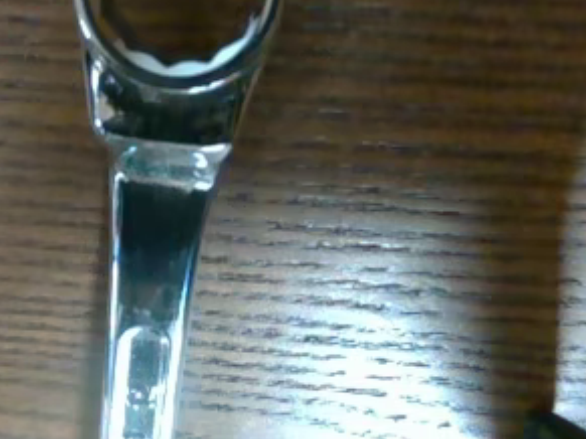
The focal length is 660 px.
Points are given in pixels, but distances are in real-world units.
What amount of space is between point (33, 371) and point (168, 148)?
0.044m

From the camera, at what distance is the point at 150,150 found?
0.228 feet

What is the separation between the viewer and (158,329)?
84mm

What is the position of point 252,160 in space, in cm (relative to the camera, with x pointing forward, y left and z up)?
(7.7, 0.5, 0.7)

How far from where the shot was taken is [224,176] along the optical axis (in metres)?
0.078

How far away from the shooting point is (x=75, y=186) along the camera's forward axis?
0.077 metres

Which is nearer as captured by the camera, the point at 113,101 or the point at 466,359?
the point at 113,101

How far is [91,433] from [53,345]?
18 mm

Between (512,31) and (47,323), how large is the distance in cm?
6.8

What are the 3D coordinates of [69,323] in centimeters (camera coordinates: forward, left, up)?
(8.7, 3.1, -1.4)

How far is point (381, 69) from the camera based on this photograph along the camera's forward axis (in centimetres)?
7.3

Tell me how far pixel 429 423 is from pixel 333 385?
0.017m

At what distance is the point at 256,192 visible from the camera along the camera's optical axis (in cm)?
8.0

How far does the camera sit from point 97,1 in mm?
64

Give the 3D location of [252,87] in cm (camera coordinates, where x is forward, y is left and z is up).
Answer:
(7.2, 0.5, 1.4)

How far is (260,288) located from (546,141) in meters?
0.039

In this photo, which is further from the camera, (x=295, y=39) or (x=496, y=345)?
(x=496, y=345)

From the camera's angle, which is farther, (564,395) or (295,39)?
(564,395)

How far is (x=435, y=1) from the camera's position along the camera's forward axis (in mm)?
70

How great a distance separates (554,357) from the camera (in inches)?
3.81
